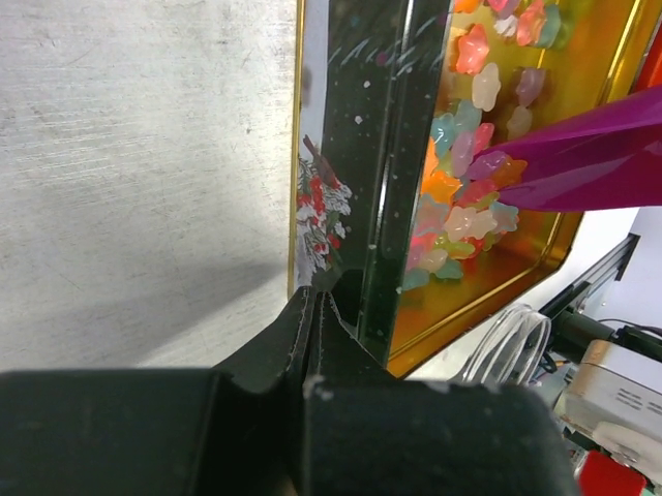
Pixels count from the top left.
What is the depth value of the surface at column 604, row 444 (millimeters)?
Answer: 132
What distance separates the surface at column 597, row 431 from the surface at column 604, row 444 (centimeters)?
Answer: 0.6
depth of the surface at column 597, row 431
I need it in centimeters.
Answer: 13.1
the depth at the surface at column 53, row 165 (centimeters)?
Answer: 9.9
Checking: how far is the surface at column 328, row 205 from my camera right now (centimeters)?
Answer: 13.5
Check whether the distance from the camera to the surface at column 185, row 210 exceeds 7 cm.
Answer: yes
